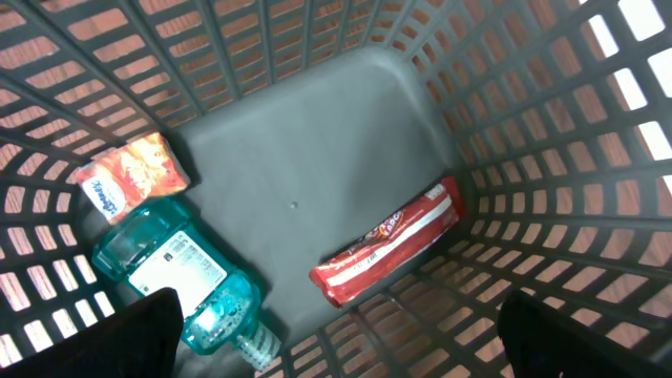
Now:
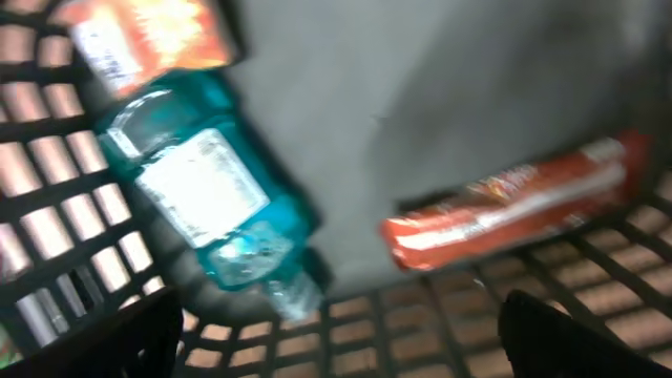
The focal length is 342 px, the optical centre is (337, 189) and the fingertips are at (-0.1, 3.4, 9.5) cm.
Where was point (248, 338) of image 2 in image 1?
out of view
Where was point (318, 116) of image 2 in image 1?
[253, 210]
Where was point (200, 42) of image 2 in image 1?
[166, 178]
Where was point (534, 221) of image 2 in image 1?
[412, 245]
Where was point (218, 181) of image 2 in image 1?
[188, 267]
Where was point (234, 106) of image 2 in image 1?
[193, 216]
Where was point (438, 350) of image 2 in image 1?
[376, 357]
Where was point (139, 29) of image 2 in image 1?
[127, 177]
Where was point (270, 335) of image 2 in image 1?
out of view
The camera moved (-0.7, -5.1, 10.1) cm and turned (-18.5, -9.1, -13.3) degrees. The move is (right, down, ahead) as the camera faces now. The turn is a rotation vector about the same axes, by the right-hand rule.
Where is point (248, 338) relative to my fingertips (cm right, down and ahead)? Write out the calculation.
Match in image 1: out of view, so can't triangulate
Depth by eye ≈ 23.9 cm
Right of the camera = (x − centre x) × depth / focal length = (248 − 337) × 23.9 / 342 = -6.2 cm
Down from the camera = (y − centre y) × depth / focal length = (338 − 189) × 23.9 / 342 = 10.4 cm
From the fingertips = (right, down, depth) − fingertips = (-6.2, 10.4, 23.9) − (-0.1, 3.4, 9.5) = (-6.1, 7.0, 14.4) cm
Between the fingers? no
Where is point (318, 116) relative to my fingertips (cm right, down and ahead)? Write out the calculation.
Match in image 1: (253, 210)
Lens distortion: small
Without the rotation = (253, 210) rotated by (18.5, 9.1, 13.3) degrees = (317, 85)
Disparity in y = 85 − 116 = -31 px
Pixels from centre = 85 − 189 = -104 px
Depth = (focal length × move down − pixels from centre × move ahead) / disparity = (342 × (-5.1) − (-104) × 10.1) / (-31) = (-1744.2 − (-1050.4)) / (-31) = -693.8 / (-31) = 22.4 cm
Right of the camera = (x − centre x) × depth / focal length = (318 − 337) × 22.4 / 342 = -1.2 cm
Down from the camera = (y − centre y) × depth / focal length = (116 − 189) × 22.4 / 342 = -4.8 cm
From the fingertips = (right, down, depth) − fingertips = (-1.2, -4.8, 22.4) − (-0.1, 3.4, 9.5) = (-1.1, -8.2, 12.9) cm
Between the fingers? no
